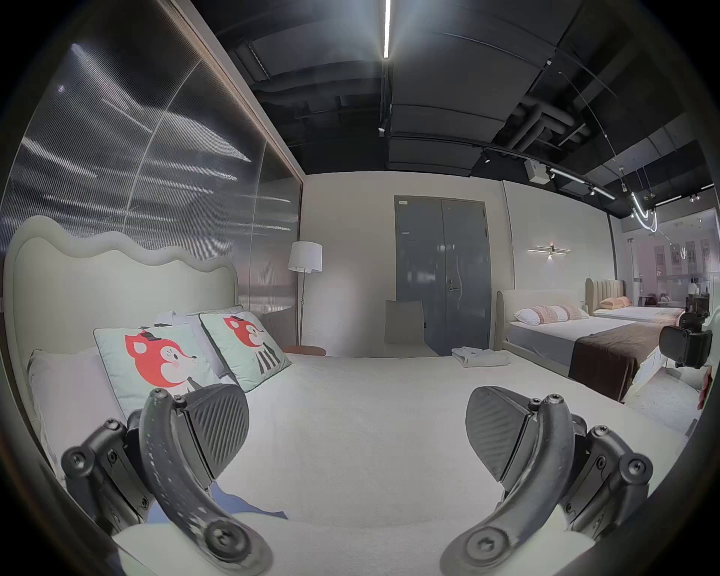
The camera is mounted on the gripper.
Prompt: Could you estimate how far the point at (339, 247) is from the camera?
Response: About 2.94 meters from the camera.

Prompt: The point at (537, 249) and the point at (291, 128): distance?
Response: About 4.63 meters.

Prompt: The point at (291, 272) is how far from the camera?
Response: About 2.70 meters.

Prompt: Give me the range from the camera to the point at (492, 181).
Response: Close to 2.79 meters.

